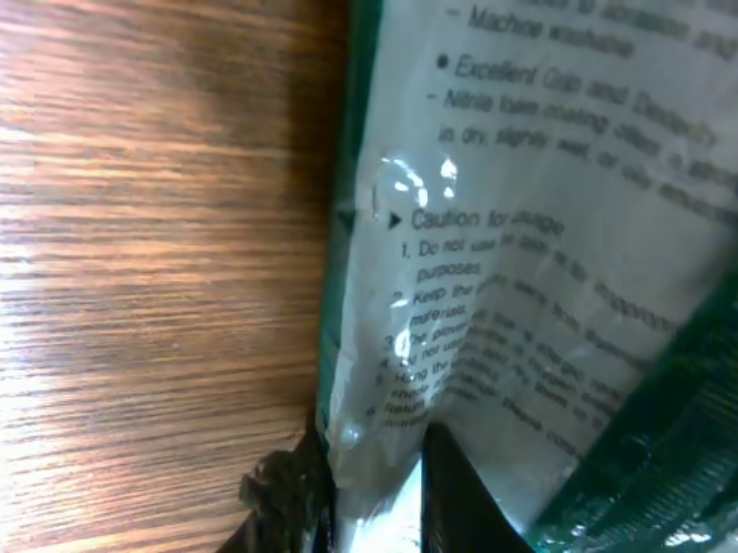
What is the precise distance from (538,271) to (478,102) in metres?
0.03

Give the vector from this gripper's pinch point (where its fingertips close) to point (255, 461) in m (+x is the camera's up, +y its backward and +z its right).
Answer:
(-0.001, 0.002, -0.022)

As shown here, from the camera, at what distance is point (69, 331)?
0.07 meters

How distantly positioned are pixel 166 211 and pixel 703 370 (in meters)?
0.07

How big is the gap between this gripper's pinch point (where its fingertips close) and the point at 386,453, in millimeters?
10

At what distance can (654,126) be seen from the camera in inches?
2.34

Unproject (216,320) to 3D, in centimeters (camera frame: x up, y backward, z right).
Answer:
(-0.6, -7.4, -2.2)

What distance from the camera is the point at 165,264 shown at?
0.07 metres

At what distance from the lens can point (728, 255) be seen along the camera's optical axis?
60 millimetres

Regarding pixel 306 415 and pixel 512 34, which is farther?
pixel 306 415

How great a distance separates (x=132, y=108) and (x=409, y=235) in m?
0.04

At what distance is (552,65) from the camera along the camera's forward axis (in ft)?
0.19

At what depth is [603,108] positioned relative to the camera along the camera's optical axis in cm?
6.2

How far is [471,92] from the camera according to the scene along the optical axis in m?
0.06

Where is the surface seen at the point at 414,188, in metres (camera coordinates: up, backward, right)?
(0.011, -0.062, 0.006)

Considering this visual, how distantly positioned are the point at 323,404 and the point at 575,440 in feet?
0.14

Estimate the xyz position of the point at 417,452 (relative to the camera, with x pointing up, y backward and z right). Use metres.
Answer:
(-0.032, -0.089, 0.009)

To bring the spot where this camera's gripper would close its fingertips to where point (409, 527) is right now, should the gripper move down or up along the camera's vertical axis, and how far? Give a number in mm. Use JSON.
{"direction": "down", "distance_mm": 18}

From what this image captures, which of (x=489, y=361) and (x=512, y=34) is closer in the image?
(x=512, y=34)

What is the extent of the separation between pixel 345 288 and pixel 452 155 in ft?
0.07

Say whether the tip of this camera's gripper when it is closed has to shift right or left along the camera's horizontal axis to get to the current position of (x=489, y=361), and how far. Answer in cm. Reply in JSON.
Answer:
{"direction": "right", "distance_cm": 1.9}

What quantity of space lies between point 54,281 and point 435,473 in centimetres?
5.8

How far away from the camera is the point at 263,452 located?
0.306ft

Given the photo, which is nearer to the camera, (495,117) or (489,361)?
(495,117)

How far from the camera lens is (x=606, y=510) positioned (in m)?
0.08
